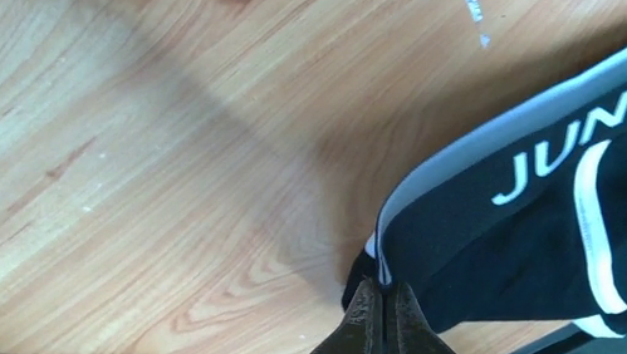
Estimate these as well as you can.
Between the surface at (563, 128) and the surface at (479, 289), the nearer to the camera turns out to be the surface at (563, 128).
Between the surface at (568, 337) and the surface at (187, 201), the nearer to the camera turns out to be the surface at (187, 201).
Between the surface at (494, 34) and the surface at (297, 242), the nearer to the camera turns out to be the surface at (494, 34).
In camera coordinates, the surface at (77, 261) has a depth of 19.7 cm.
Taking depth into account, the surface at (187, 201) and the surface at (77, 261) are 4.6 cm apart.
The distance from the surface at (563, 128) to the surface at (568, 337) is 18.7 cm.
